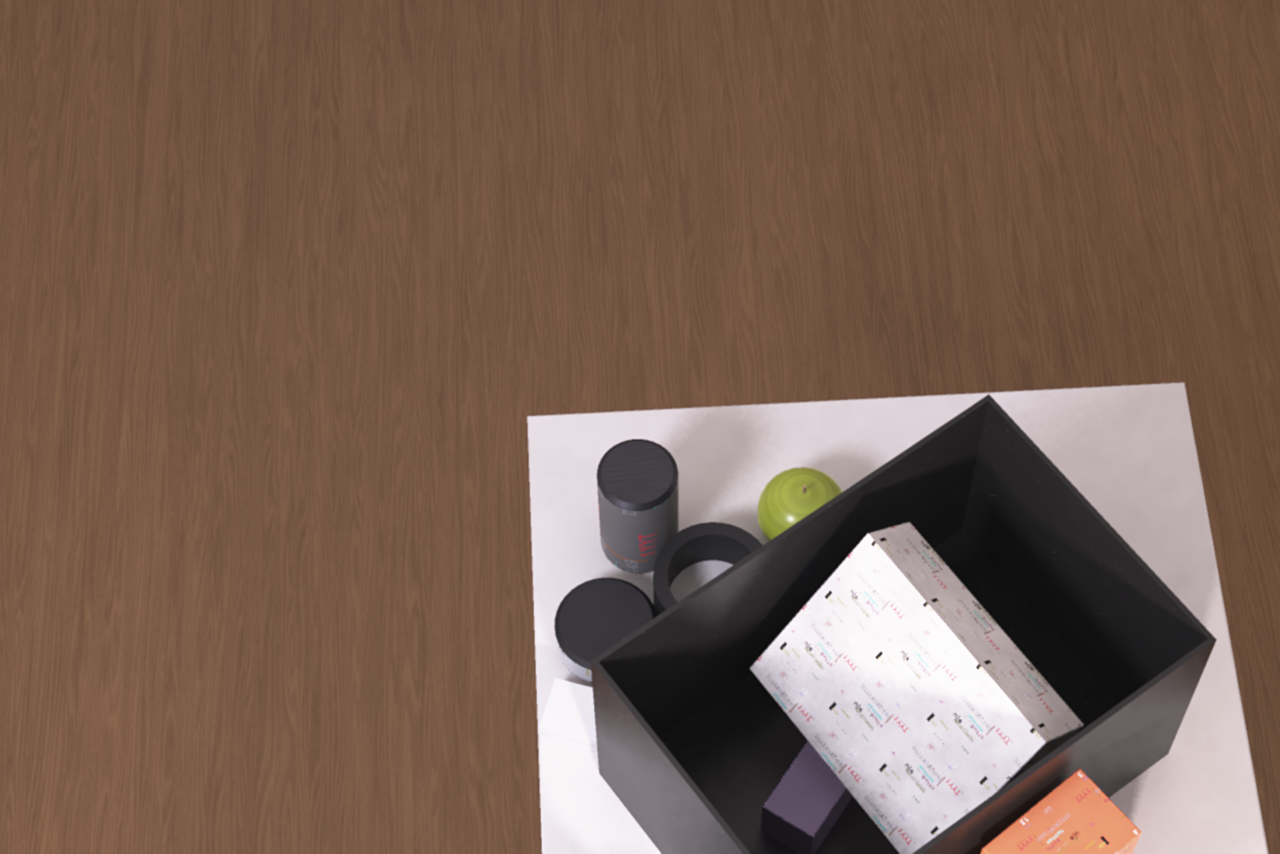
- Ignore everything else; how wide is the can near (x=637, y=503)?
- Close to 0.06 metres.
- Say how far the box near (x=911, y=689) is from the can near (x=637, y=503).
- That's roughly 0.28 metres.
- How much distance separates the camera from the box near (x=911, y=689)?
- Depth: 1.96 metres.
